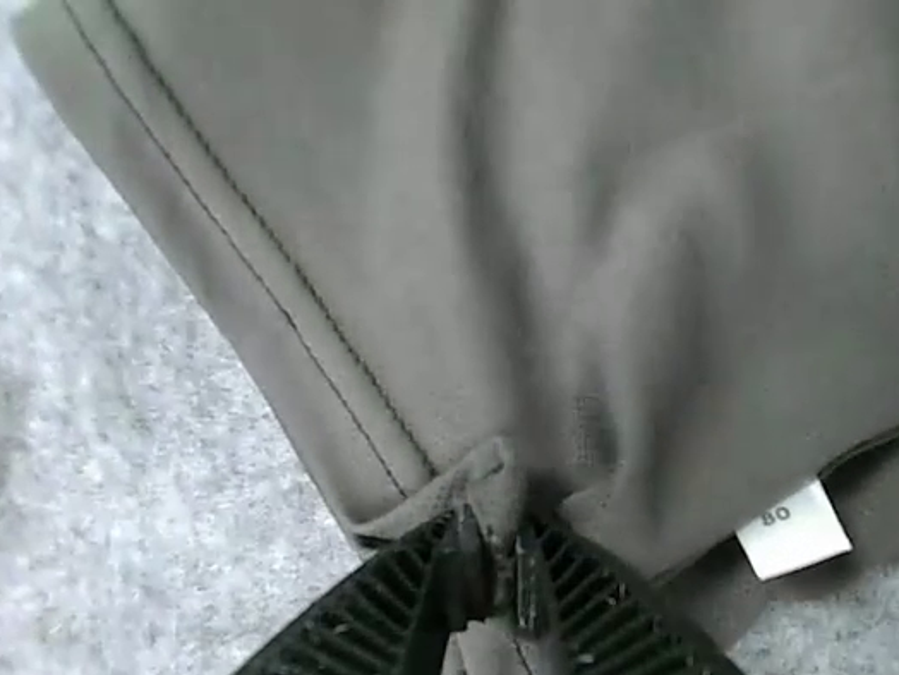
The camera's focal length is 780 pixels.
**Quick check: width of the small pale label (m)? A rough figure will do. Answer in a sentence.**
I'd estimate 0.01 meters.

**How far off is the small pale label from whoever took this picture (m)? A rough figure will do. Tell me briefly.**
0.13 meters.

